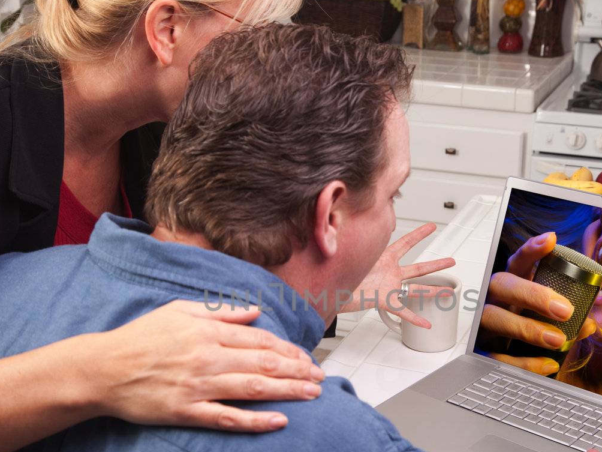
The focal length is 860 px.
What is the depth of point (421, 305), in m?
1.38
